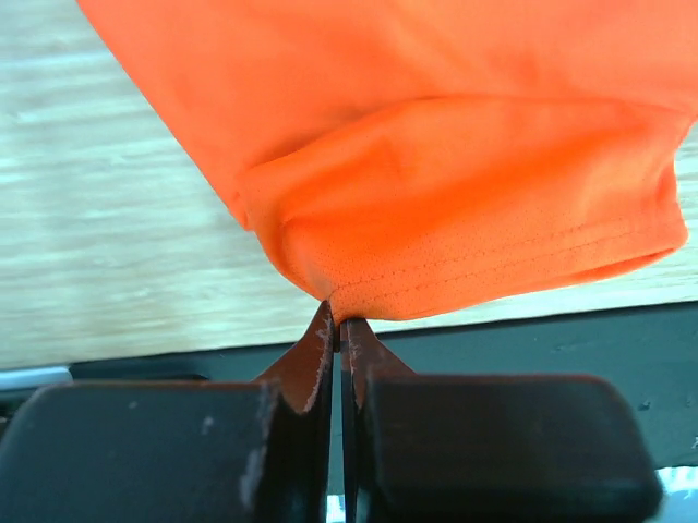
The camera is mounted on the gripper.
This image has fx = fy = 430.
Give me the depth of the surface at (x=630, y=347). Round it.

I'd estimate 22 cm.

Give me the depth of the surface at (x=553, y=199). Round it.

I'd estimate 17 cm.

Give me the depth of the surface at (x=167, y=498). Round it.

I'd estimate 3 cm.

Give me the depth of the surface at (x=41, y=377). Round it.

I'd estimate 22 cm.

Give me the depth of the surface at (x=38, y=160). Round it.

I'd estimate 18 cm.

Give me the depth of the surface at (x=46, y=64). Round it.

I'd estimate 17 cm.

